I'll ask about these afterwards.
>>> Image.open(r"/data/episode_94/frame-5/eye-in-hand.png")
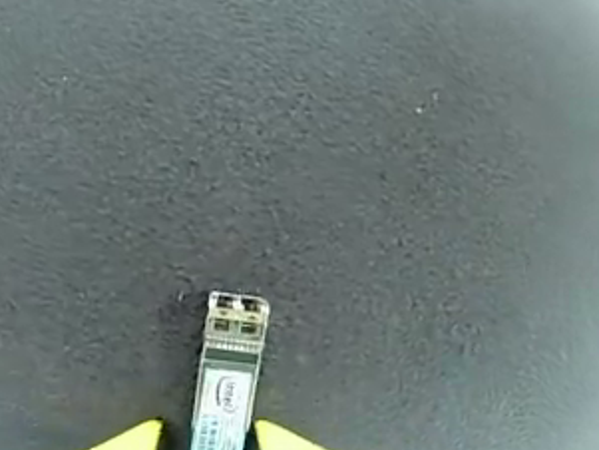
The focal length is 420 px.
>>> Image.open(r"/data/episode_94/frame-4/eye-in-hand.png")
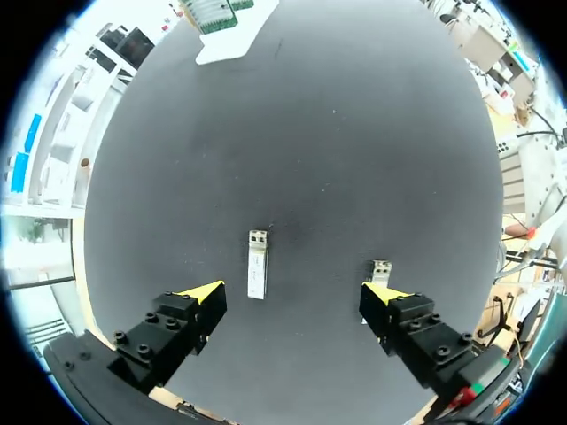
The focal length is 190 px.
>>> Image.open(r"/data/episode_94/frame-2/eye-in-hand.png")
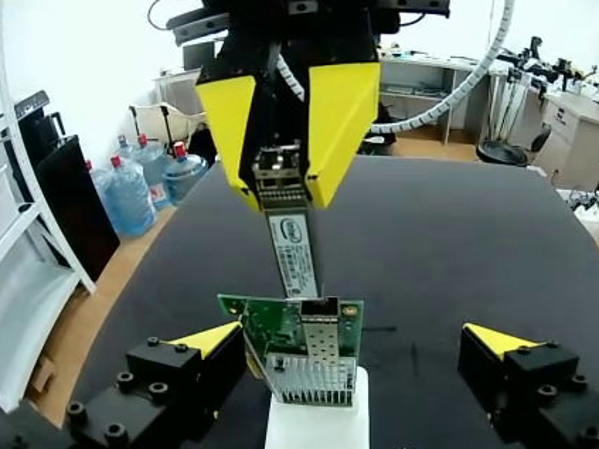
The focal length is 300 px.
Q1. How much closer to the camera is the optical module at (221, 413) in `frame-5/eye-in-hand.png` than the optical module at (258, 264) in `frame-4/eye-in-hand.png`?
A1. 5.2 centimetres

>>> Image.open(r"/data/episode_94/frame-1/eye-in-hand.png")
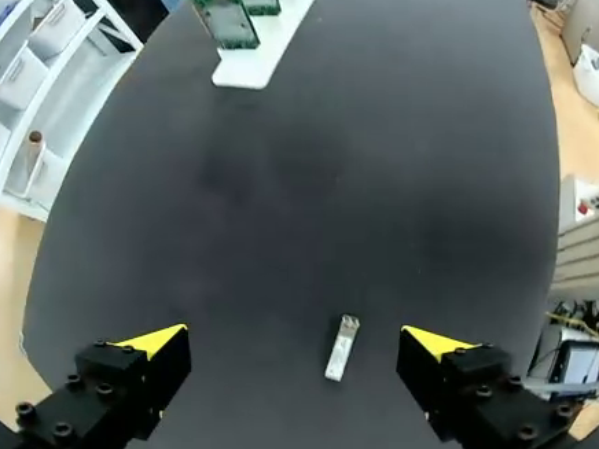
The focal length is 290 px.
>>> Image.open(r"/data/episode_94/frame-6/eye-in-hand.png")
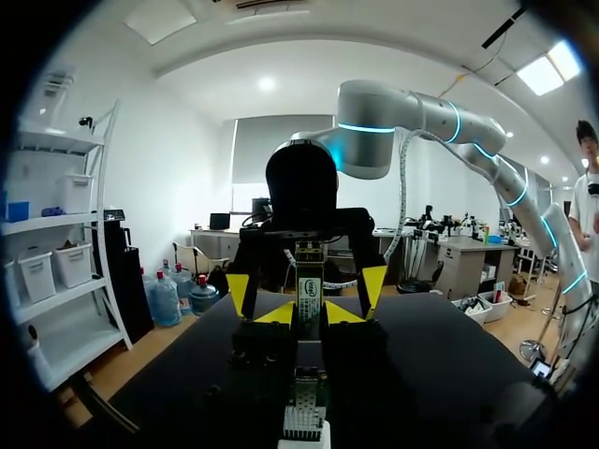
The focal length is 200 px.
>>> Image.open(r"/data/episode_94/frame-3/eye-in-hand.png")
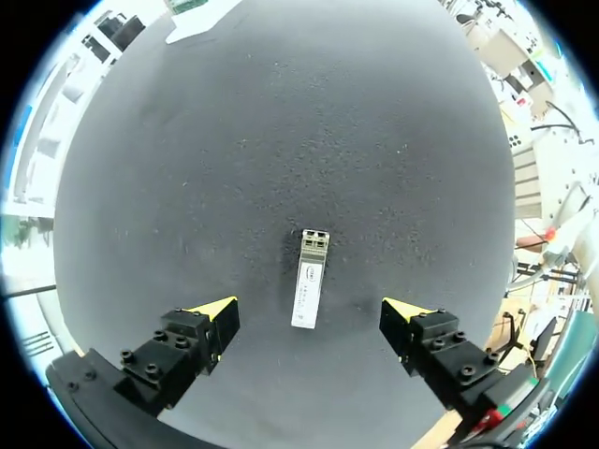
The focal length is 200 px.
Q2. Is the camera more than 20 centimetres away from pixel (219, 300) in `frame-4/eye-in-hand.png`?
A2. no

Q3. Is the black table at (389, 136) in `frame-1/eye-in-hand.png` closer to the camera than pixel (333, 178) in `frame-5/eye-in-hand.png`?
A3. no

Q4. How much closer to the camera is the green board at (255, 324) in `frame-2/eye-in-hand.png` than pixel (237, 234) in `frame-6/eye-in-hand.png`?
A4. 216.9 centimetres

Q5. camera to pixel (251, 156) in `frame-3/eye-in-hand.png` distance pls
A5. 11.4 centimetres

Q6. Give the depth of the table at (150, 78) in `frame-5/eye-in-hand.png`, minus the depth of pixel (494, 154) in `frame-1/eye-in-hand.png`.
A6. -15.3 centimetres

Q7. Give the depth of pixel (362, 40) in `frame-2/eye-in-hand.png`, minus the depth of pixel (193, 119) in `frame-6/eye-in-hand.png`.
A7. -204.4 centimetres

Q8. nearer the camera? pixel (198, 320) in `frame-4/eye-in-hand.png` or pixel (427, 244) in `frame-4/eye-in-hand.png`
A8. pixel (198, 320) in `frame-4/eye-in-hand.png`

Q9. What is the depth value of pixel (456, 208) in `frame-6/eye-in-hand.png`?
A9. 255.5 centimetres

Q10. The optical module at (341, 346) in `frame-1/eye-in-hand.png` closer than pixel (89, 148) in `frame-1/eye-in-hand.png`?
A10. yes

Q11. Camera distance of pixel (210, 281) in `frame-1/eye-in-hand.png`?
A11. 27.3 centimetres

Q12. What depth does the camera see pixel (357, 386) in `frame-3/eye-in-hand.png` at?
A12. 10.6 centimetres

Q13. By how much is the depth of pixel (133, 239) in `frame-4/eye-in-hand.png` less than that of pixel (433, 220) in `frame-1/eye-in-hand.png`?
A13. 8.6 centimetres

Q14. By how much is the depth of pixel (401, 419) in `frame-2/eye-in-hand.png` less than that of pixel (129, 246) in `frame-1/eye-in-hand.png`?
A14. 10.5 centimetres

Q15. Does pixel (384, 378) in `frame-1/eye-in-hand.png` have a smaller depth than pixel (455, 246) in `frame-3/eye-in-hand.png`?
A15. no

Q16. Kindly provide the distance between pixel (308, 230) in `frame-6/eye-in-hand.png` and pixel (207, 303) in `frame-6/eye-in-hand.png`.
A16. 146.3 centimetres

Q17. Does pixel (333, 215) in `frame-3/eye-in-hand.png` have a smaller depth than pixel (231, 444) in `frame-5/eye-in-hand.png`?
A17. no

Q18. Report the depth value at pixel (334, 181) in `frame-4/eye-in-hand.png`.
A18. 14.7 centimetres

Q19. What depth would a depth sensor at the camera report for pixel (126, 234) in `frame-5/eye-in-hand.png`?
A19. 9.5 centimetres

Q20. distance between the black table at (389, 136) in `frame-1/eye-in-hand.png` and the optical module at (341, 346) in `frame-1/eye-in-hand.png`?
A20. 21.0 centimetres

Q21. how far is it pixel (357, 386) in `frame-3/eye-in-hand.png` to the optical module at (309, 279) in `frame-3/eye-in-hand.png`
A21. 9.5 centimetres

